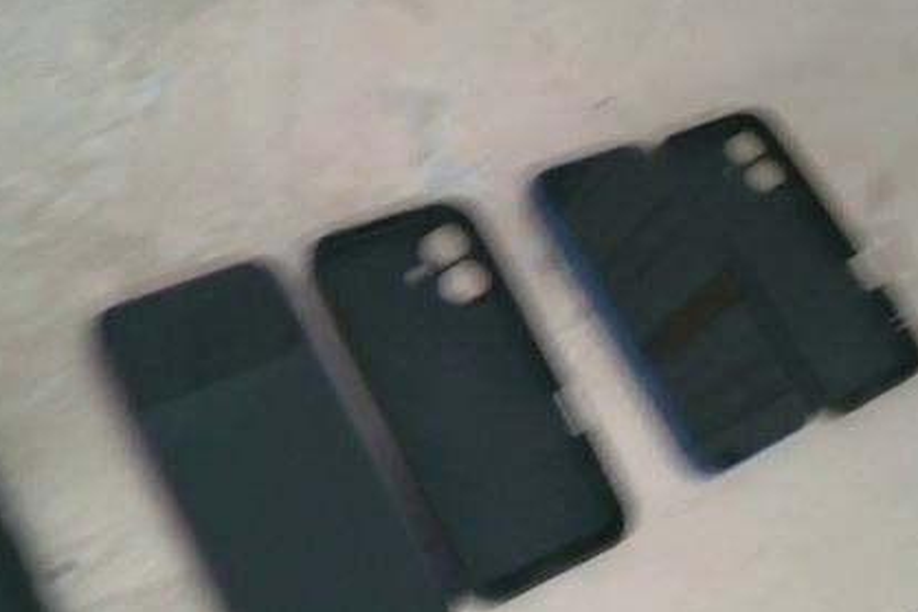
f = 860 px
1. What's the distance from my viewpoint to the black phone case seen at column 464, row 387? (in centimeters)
roughly 32.1 centimeters
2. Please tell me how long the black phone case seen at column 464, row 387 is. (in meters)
roughly 0.150 meters
